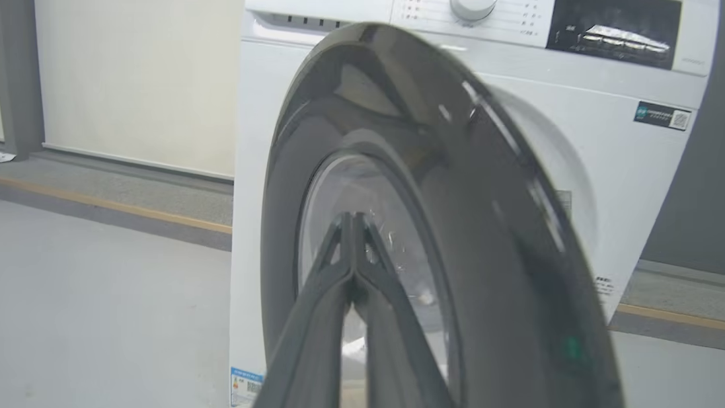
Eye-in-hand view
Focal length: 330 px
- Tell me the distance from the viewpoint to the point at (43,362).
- It's roughly 27 inches from the lens.
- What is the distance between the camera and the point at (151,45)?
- Around 47 inches.
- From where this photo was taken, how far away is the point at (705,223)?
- The camera is 49 inches from the point at (705,223).
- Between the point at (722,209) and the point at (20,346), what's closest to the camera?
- That's the point at (20,346).
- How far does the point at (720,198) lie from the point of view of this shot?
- Its depth is about 47 inches.
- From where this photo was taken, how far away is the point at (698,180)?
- It's 47 inches away.
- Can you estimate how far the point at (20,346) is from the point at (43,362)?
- Somewhere around 4 inches.
